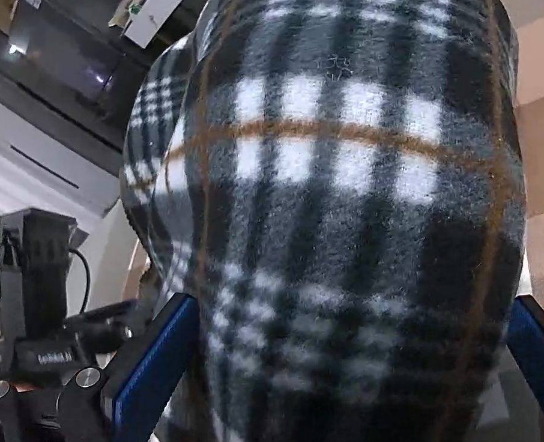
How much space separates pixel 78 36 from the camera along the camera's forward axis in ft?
5.240

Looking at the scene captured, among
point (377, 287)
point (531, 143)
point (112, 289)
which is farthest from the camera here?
point (112, 289)

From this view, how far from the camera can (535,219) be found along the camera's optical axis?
5.14 inches

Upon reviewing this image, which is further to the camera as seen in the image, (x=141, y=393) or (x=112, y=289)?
(x=112, y=289)

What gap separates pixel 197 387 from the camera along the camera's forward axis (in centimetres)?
9.8

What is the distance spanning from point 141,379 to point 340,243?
57 millimetres

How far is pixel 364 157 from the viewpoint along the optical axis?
0.228ft

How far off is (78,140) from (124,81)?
0.885m

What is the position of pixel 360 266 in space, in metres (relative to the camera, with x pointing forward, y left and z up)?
(0.070, -0.017, -0.009)

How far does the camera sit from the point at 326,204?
0.071 m

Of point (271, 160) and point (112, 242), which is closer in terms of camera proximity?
point (271, 160)

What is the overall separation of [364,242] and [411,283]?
0.012 meters

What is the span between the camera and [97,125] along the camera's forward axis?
7.602ft

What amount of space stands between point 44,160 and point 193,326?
3.297 meters

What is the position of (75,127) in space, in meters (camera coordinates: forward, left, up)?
(2.354, 1.463, 0.619)

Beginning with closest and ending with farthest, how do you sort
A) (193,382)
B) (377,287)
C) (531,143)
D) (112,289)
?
1. (377,287)
2. (193,382)
3. (531,143)
4. (112,289)

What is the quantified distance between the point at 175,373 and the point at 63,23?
2087mm

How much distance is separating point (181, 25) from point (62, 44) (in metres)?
0.710

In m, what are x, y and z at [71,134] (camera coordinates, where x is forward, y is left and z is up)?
(2.428, 1.536, 0.586)

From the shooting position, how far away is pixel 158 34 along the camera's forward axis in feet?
5.383

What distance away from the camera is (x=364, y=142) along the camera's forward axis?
7.0cm

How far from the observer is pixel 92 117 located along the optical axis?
225.1 cm
